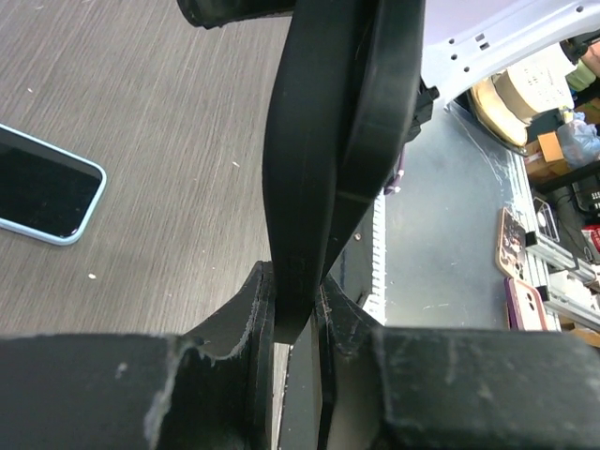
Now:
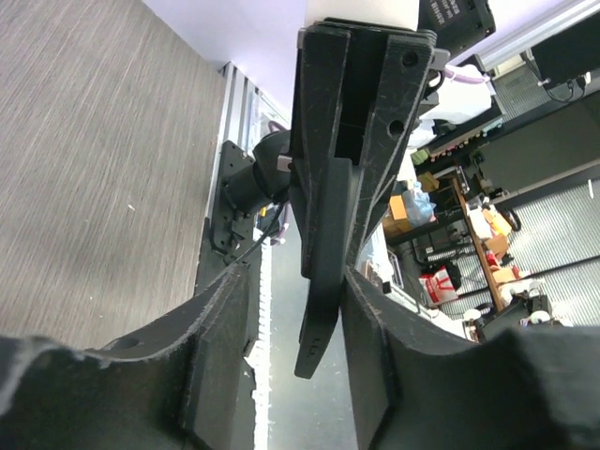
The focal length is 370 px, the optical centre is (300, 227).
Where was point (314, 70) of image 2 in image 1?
moved
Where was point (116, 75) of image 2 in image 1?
[214, 36]
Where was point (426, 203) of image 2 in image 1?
[591, 138]
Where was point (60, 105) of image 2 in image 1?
[166, 73]
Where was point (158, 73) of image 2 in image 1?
[255, 27]
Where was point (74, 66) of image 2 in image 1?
[175, 33]
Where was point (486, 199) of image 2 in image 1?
out of view
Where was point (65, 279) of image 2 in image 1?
[179, 234]
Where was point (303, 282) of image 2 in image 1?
[423, 234]
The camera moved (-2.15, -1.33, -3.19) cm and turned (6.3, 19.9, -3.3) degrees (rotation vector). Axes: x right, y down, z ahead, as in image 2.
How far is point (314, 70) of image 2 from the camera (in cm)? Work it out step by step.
Match in image 1: it moved, so can't triangulate
Depth by eye ≈ 18.1 cm
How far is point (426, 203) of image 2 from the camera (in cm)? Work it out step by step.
Match in image 1: (591, 138)
Lens distortion: small
With the camera's turn undone = (591, 138) rotated by (-6.3, -19.9, 3.3) degrees = (422, 202)
Disparity in x = 422 - 426 = -4 px, too small to triangulate
Depth by eye ≈ 325.6 cm
